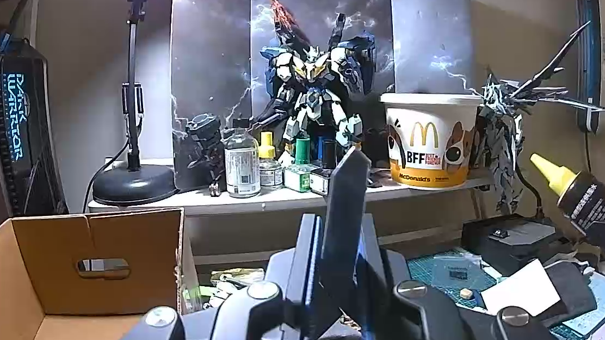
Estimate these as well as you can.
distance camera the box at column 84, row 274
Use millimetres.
323

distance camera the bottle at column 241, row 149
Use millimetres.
462

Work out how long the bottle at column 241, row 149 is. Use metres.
0.112

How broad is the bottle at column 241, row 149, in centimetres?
4.7

